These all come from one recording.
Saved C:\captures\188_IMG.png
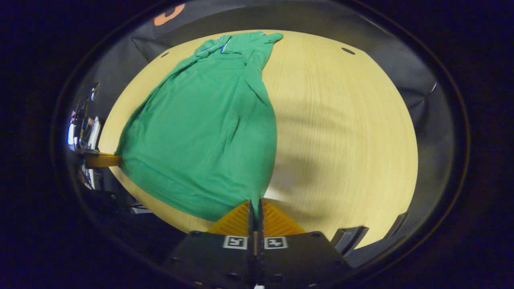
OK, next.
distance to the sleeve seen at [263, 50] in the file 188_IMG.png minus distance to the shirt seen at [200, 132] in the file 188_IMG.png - 50 mm.
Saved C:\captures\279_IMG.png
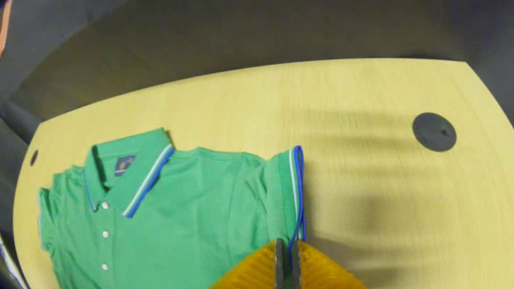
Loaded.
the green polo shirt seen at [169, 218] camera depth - 198 mm.
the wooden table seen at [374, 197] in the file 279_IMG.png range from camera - 170 mm.
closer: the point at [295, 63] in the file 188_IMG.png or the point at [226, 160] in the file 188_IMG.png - The point at [226, 160] in the file 188_IMG.png.
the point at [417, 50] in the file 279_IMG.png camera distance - 233 mm.
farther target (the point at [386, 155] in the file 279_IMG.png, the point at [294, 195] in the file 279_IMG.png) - The point at [386, 155] in the file 279_IMG.png.
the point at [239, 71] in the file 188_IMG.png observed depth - 202 mm.
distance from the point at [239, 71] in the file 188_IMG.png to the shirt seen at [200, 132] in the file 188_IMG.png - 152 mm.
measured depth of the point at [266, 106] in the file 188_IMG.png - 172 mm.
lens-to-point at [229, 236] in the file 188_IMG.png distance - 66 mm.
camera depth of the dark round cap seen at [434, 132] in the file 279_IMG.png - 186 mm.
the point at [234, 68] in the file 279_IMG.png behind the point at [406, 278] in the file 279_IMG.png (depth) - 197 mm.
